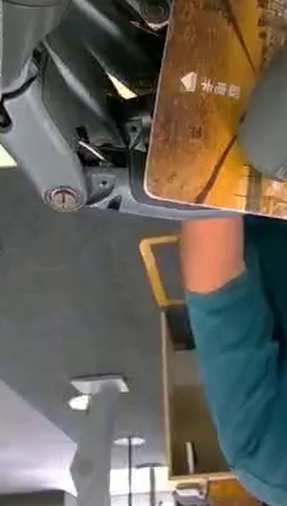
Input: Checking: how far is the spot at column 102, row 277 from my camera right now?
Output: about 2.30 meters
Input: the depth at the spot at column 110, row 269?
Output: about 2.25 meters
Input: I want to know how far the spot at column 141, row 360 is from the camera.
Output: about 3.12 meters
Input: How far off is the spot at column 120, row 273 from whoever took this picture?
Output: about 2.28 meters
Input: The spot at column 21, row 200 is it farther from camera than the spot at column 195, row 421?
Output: no
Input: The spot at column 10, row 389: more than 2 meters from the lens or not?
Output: yes
